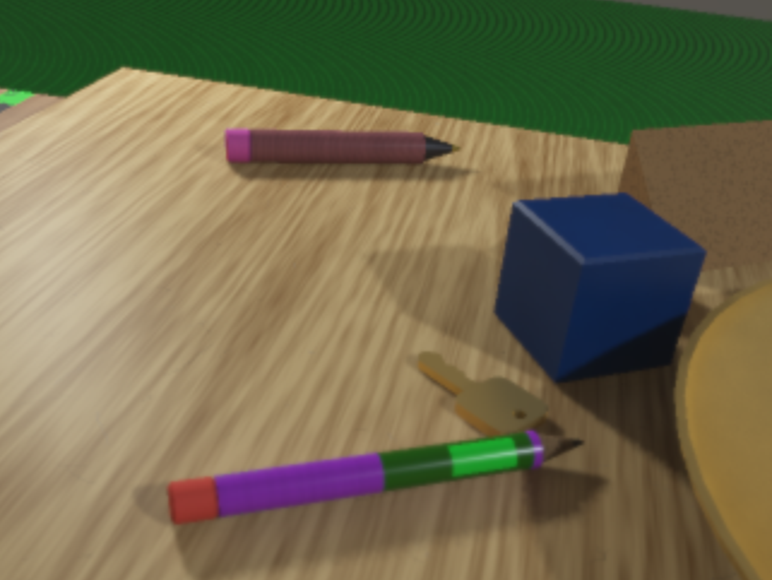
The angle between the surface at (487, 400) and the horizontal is 0°.
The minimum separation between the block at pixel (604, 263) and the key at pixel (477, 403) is 0.5 in.
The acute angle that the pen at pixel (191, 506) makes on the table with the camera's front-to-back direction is 70°.
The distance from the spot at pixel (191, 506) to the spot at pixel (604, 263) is 5.0 in.
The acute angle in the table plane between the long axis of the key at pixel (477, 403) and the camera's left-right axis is 48°.
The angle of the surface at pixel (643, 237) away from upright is 90°.
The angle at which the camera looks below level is 29°.
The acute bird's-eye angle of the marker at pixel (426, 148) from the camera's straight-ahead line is 76°.
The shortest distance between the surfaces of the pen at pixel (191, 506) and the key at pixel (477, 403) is 0.2 in.
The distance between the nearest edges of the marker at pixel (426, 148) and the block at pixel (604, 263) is 5.1 in.
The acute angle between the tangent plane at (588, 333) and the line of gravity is 0°.
